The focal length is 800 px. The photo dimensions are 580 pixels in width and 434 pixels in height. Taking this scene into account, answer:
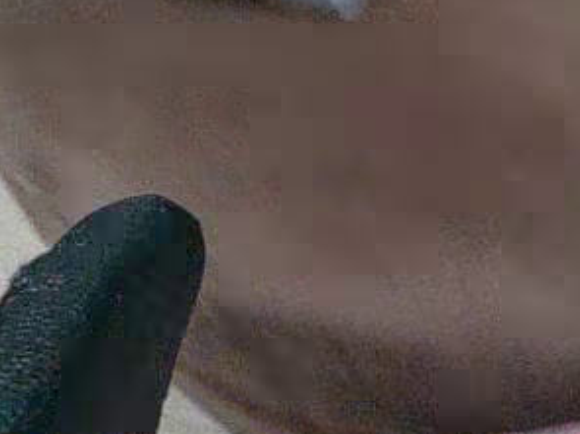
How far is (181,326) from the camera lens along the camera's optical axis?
101 millimetres

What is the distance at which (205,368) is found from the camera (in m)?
0.579

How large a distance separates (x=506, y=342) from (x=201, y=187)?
0.184m

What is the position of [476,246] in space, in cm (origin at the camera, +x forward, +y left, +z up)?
(39.3, -9.4, -1.5)

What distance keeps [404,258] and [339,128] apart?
86mm

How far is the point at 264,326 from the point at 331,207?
8.8 cm

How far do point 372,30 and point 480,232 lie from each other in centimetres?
15.7

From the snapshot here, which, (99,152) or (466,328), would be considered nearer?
(466,328)

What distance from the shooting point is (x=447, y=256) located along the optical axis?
396 mm

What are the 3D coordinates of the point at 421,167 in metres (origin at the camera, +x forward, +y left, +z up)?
(0.416, -0.070, 0.026)

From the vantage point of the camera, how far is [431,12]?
1.595 feet

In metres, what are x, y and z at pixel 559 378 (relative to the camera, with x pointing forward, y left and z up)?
(0.397, -0.137, -0.082)

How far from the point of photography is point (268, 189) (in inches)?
17.13

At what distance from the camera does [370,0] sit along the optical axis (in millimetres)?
500

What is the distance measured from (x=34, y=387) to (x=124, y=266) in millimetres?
17

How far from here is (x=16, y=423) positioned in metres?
0.064

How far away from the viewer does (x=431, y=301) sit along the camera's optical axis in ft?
1.305

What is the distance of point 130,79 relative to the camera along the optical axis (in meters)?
0.501

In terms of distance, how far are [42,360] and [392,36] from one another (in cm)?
43.3
